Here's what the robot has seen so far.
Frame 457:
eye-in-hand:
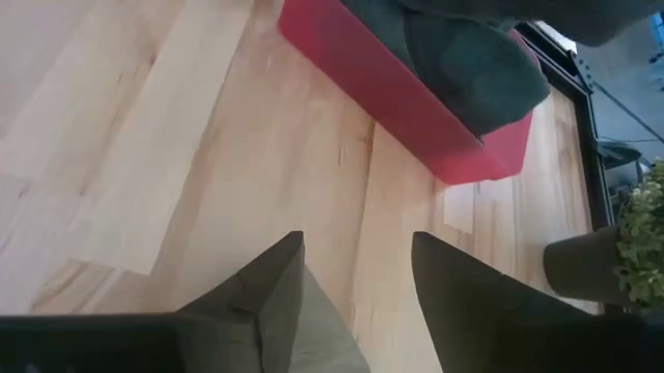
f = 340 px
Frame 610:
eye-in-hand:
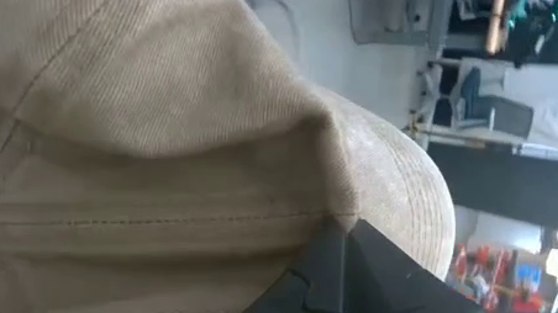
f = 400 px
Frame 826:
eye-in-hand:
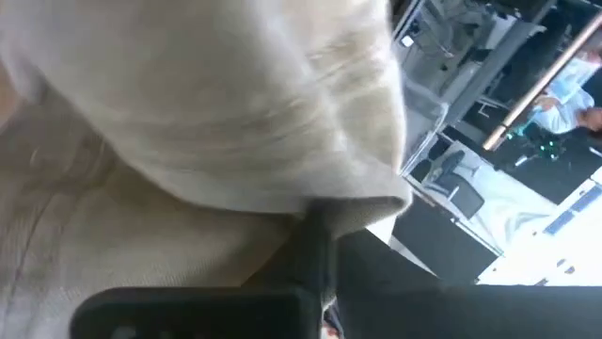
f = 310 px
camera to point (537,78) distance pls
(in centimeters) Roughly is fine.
About 141 cm.
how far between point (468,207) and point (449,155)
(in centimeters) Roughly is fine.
About 48 cm.
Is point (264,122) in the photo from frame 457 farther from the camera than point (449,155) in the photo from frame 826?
No.
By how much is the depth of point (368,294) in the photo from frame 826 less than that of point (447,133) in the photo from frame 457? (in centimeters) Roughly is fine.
22 cm.
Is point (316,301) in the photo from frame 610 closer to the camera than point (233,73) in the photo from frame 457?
Yes.
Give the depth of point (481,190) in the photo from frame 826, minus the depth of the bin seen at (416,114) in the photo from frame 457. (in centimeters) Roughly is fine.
232 cm.
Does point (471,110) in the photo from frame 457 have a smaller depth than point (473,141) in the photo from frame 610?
Yes.
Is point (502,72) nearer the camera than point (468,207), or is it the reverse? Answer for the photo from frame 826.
Point (502,72).
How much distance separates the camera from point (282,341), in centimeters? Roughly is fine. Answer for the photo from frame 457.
About 8 cm.
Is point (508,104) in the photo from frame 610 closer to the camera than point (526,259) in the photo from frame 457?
No.
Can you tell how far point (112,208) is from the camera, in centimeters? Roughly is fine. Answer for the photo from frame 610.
About 13 cm.
